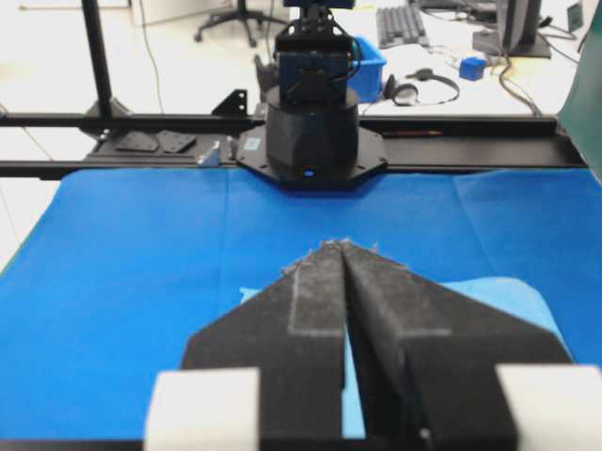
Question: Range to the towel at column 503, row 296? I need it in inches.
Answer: From the lens, the towel at column 503, row 296 is about 24.0 in away.

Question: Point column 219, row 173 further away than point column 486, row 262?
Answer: Yes

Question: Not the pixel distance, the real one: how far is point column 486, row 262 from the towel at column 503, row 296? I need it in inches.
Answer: The estimated distance from the towel at column 503, row 296 to point column 486, row 262 is 2.5 in.

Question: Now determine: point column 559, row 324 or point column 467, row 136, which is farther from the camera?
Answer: Comparing point column 467, row 136 and point column 559, row 324, the more distant object is point column 467, row 136.

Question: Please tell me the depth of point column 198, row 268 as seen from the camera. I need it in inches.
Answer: Point column 198, row 268 lies at roughly 25.6 in from the camera.

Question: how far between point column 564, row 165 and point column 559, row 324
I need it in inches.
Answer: Point column 559, row 324 lies at a distance from point column 564, row 165 of about 14.5 in.

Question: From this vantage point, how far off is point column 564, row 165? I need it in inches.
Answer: The depth at point column 564, row 165 is 34.1 in.

